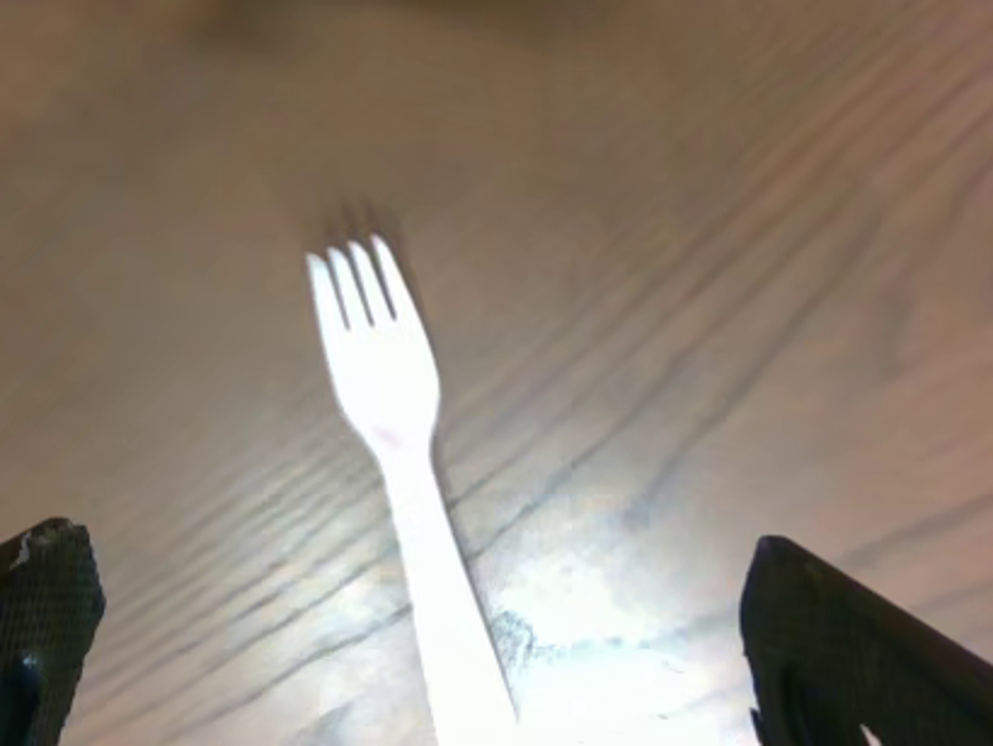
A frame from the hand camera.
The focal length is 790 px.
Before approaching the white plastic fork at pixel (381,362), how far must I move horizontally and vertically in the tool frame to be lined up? Left by 0.8 cm, then down by 2.4 cm
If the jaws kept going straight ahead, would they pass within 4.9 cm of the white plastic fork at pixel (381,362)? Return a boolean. True
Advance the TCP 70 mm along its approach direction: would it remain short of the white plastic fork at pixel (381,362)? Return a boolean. True
